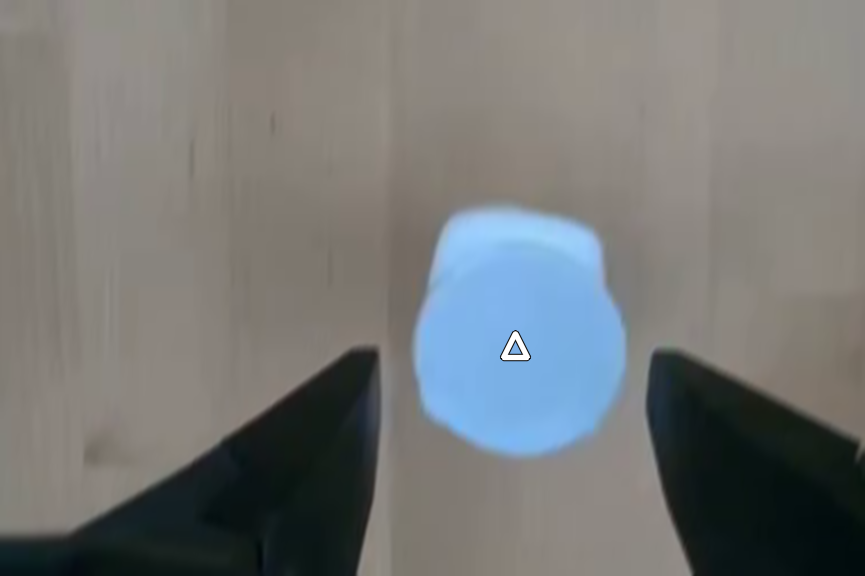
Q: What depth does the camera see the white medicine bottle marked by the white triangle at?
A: 13.4 cm.
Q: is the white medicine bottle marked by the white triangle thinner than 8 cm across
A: Yes.
